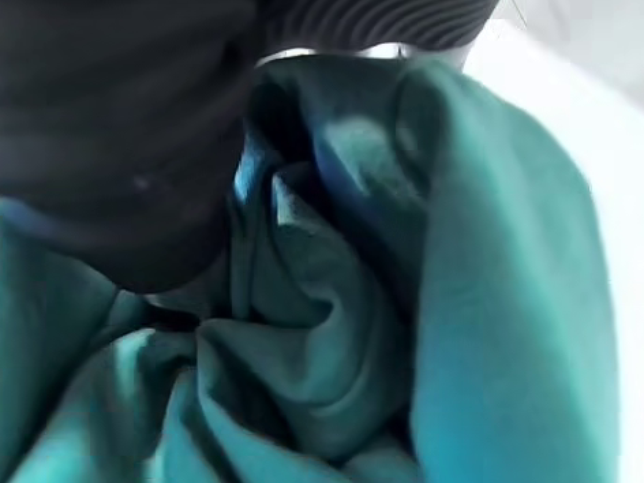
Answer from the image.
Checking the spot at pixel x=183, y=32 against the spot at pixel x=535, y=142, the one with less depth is the spot at pixel x=183, y=32.
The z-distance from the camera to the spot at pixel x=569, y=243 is eighty-two millimetres.
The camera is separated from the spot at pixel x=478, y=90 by eighty-six millimetres.
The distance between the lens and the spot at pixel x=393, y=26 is ninety-two millimetres.
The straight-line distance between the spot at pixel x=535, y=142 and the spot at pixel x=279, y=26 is fifty-five millimetres.
